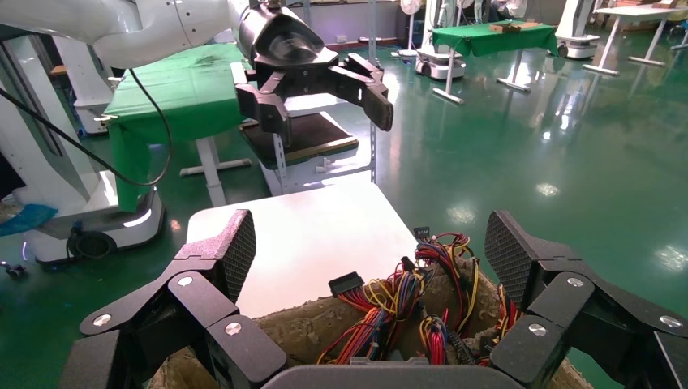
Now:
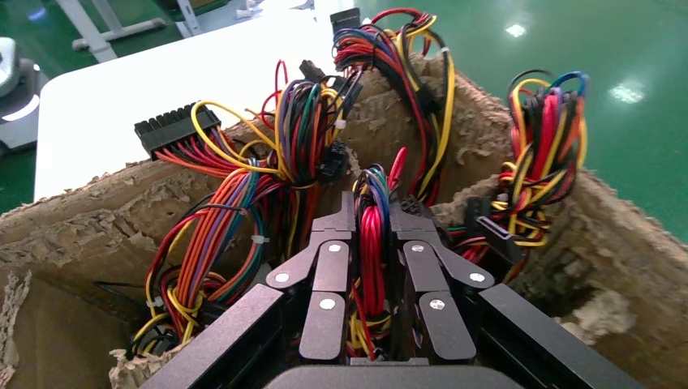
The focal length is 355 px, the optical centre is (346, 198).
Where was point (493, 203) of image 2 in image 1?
[493, 339]
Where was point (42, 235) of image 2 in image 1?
[279, 326]
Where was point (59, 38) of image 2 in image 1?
[171, 166]
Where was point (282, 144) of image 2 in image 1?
[398, 300]
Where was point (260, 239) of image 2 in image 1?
[375, 344]
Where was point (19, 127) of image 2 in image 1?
[131, 232]
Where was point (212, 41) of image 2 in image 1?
[307, 198]
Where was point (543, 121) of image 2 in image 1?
[512, 307]
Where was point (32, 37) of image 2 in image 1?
[151, 163]
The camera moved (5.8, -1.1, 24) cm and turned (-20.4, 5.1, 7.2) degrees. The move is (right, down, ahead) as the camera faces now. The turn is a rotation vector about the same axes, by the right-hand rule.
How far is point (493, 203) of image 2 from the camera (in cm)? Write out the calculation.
In image 1: (493, 339)
Lens distortion: small
Corrected for the turn = (493, 339) rotated by (20.4, -5.1, -7.2) degrees = (457, 188)
Disparity in x = 457 − 493 = -36 px
Pixels from centre = 457 − 346 = 111 px
Depth = (focal length × move right − pixels from centre × move ahead) ÷ disparity = (355 × 5.8 − 111 × 24) ÷ (-36) = (2059 − 2664) ÷ (-36) = -605 ÷ (-36) = 16.8 cm
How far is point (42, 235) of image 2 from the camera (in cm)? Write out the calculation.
In image 1: (279, 326)
Lens distortion: small
Corrected for the turn = (279, 326) rotated by (20.4, -5.1, -7.2) degrees = (259, 205)
Disparity in x = 259 − 42 = 217 px
Pixels from centre = 259 − 346 = -87 px
Depth = (focal length × move right − pixels from centre × move ahead) ÷ disparity = (355 × 5.8 − (-87) × 24) ÷ 217 = (2059 − (-2088)) ÷ 217 = 4147 ÷ 217 = 19.1 cm
